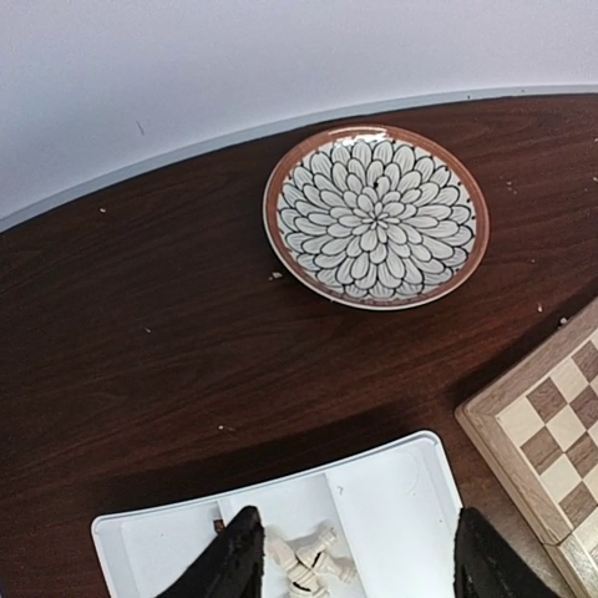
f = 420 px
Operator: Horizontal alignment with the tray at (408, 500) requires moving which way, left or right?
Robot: Right.
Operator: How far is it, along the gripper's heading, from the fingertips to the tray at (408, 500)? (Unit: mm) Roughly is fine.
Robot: 153 mm.
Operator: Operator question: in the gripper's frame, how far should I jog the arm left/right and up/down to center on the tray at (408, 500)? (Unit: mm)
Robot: Right 37 mm and down 173 mm.
